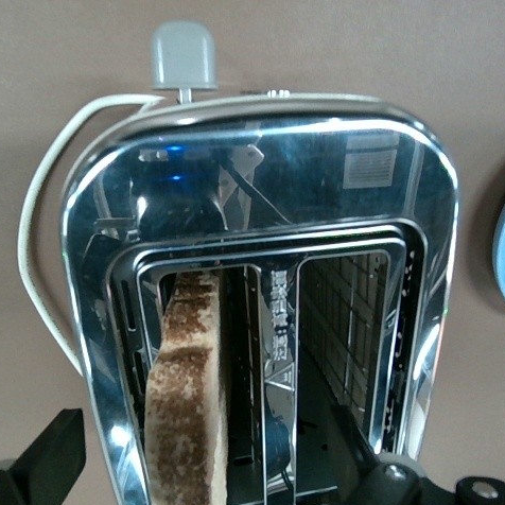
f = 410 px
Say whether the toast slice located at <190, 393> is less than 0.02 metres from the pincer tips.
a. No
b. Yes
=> a
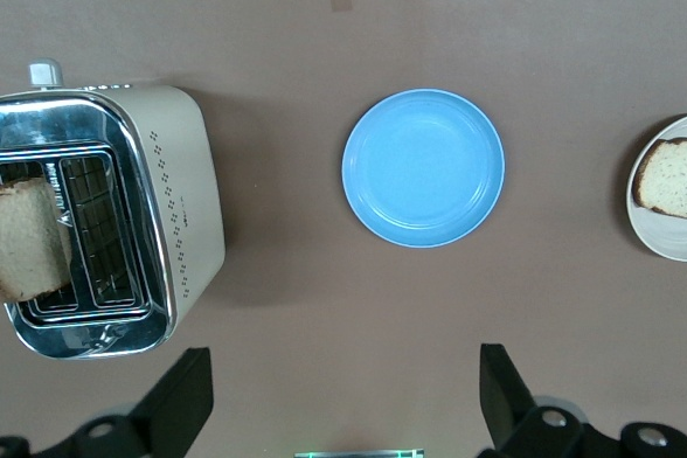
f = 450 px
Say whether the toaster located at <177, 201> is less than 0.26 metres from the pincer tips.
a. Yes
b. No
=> b
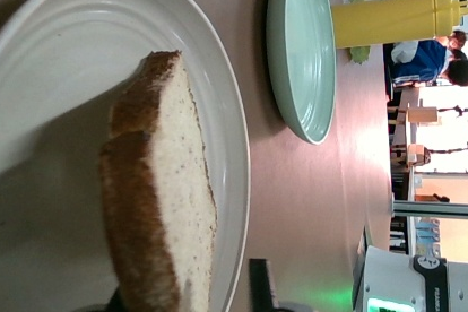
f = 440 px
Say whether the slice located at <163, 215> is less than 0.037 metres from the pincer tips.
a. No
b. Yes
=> a
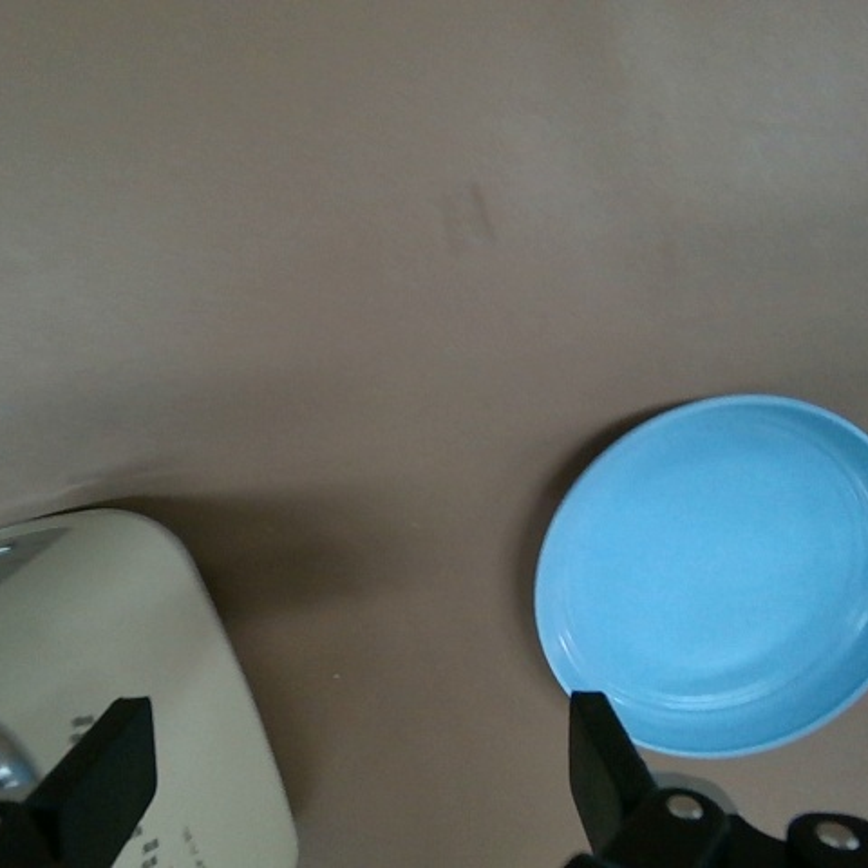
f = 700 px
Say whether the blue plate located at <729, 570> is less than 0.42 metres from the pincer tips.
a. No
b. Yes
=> b
